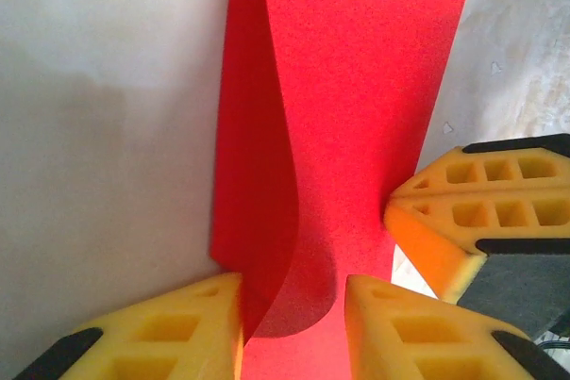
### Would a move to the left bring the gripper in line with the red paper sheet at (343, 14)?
no

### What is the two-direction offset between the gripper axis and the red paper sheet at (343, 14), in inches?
Move 0.5 in to the right and 2.5 in up.

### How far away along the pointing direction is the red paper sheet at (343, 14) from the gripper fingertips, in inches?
1.4 in or so.

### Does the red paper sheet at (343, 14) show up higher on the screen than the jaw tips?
Yes.

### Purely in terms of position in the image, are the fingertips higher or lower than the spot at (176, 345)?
In the image, the fingertips appear higher than the spot at (176, 345).

